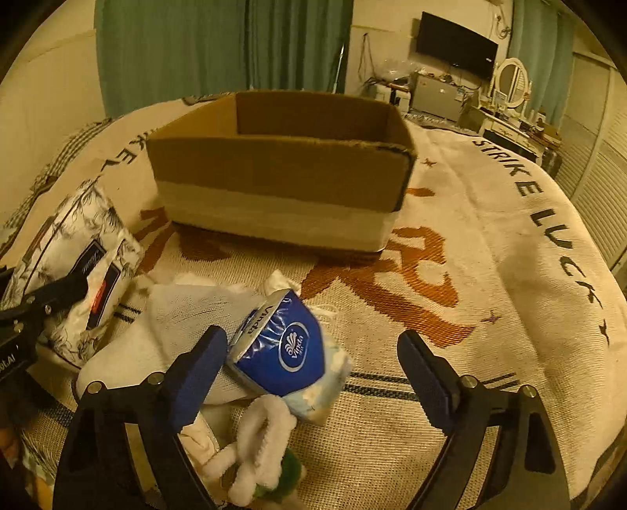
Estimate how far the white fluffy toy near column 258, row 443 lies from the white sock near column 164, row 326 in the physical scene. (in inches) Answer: ~2.8 in.
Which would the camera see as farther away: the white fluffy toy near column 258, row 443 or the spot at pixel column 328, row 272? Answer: The spot at pixel column 328, row 272.
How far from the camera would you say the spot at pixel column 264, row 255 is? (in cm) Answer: ~20.8 cm.
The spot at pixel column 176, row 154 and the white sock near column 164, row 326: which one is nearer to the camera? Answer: The white sock near column 164, row 326.
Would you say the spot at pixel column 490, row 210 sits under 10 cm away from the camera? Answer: No.
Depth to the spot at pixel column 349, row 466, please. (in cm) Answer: ~11.0 cm.
